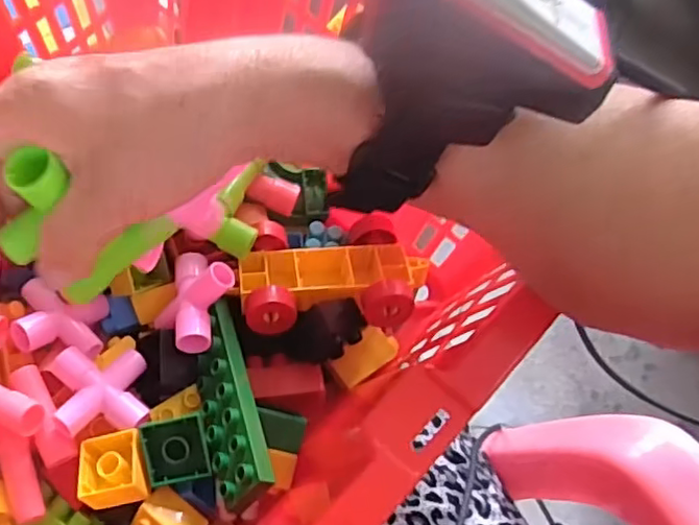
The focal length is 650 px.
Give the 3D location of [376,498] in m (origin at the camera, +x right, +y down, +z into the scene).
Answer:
(0.008, 0.085, 0.231)

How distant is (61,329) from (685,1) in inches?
42.90

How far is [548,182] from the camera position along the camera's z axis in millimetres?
231

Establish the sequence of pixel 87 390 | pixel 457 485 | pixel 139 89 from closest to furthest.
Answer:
pixel 139 89
pixel 87 390
pixel 457 485

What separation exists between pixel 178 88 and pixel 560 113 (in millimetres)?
116

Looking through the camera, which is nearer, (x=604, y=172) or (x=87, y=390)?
(x=604, y=172)

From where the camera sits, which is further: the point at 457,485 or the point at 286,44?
the point at 457,485

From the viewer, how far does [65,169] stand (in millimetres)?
218

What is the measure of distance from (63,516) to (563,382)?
79.5 cm

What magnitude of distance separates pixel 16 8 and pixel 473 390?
331 millimetres

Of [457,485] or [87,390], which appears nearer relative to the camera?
[87,390]

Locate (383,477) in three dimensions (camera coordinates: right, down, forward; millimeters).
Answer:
(11, 78, 234)

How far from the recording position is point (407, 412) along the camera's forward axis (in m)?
0.25

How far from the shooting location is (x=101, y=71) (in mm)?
213

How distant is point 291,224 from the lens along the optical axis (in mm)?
416

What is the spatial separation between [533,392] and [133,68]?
85.6 cm

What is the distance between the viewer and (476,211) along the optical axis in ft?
0.78

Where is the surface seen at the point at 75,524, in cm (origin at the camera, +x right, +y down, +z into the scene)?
(-14.3, 13.7, 30.6)

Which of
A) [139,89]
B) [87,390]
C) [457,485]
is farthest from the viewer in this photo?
[457,485]

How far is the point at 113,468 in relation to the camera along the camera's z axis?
0.30 meters

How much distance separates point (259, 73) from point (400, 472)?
0.15 metres

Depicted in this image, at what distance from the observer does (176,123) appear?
21.5cm

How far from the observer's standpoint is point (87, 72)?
0.21 meters
